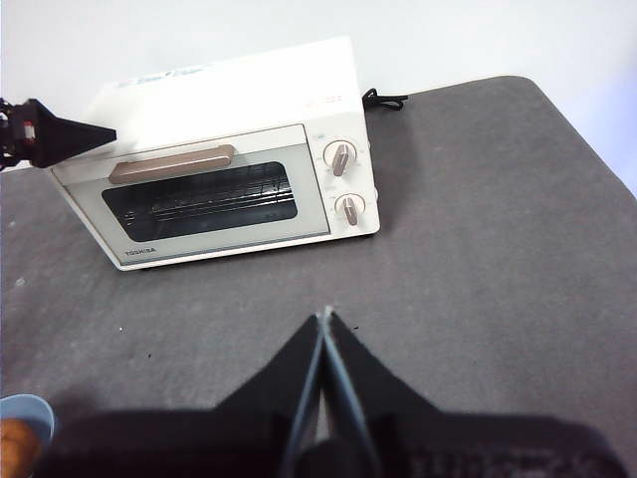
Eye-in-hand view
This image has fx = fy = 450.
Seen from the camera, pixel column 4, row 175 lies at a depth of 928 millimetres.
Pixel column 587, row 451 and pixel column 494, row 419 are 11 millimetres apart.
The distance from the camera to pixel column 494, row 419 is 58 millimetres.
Pixel column 354, row 307 is at a depth of 530 millimetres.
